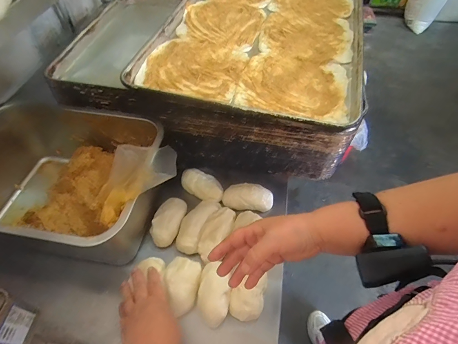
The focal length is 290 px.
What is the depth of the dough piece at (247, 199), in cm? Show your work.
Endpoints: (222, 195), (273, 199)
Actual size ≈ 10.3 cm
Size in pixels = √((273 - 222)² + (199 - 195)²) = 51 px
Depth = focal length × actual size / size in pixels = 290 × 10.3 / 51 = 58.6 cm
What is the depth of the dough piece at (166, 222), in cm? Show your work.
Endpoints: (177, 197), (156, 246)
Actual size ≈ 10.3 cm
Size in pixels = √((177 - 156)² + (246 - 197)²) = 53 px
Depth = focal length × actual size / size in pixels = 290 × 10.3 / 53 = 56.4 cm
